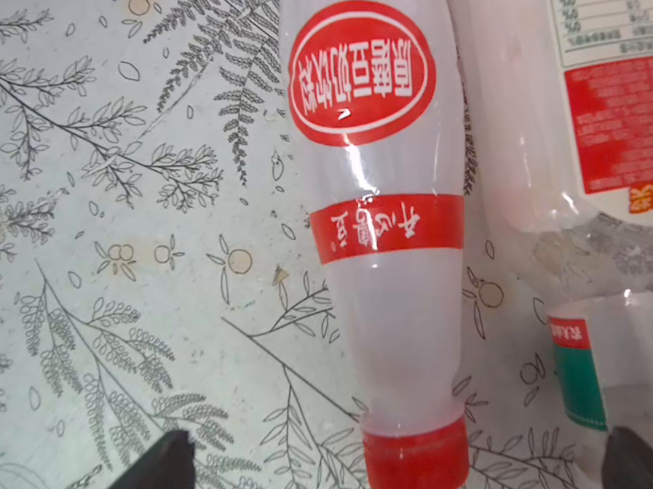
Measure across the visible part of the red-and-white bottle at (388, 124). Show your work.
Real size ≈ 4.6 cm
Edge pixels: (296, 137), (461, 115)
Size in pixels = sqrt((461 - 296)^2 + (137 - 115)^2) = 166 px
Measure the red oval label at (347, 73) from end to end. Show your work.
Real size ≈ 4.0 cm
Edge pixels: (290, 73), (435, 73)
Size in pixels = 435 - 290 = 145 px
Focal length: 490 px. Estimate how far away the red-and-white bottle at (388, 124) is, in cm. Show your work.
Depth = focal length * real size / size in pixels = 490 * 4.6 / 166 = 13.6 cm
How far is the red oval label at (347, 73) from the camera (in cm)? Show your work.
Depth = focal length * real size / size in pixels = 490 * 4.0 / 145 = 13.5 cm
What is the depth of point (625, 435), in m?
0.089
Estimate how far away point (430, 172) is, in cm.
13.1
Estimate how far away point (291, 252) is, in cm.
17.3
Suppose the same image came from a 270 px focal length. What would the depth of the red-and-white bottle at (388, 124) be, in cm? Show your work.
Depth = focal length * real size / size in pixels = 270 * 4.6 / 166 = 7.5 cm
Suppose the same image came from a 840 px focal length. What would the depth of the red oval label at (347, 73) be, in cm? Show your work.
Depth = focal length * real size / size in pixels = 840 * 4.0 / 145 = 23.2 cm
